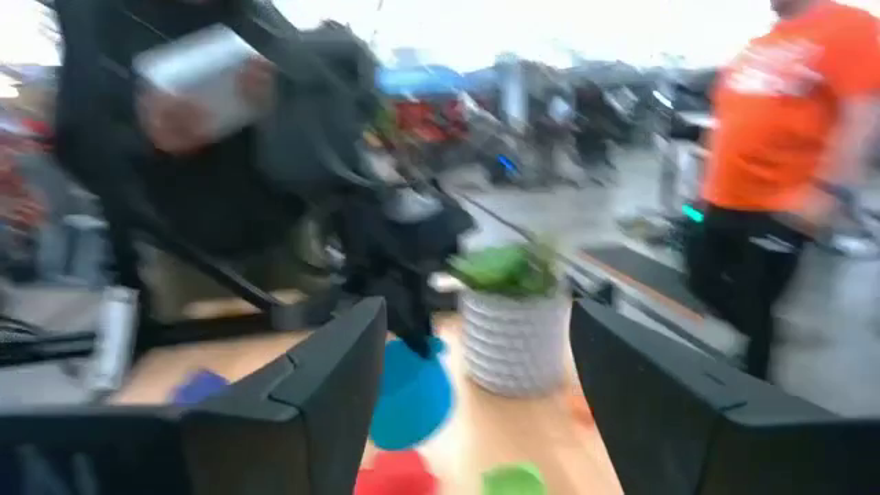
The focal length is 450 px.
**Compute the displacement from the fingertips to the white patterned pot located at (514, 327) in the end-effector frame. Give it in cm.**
7.2 centimeters right, 21.0 centimeters down, 35.1 centimeters forward

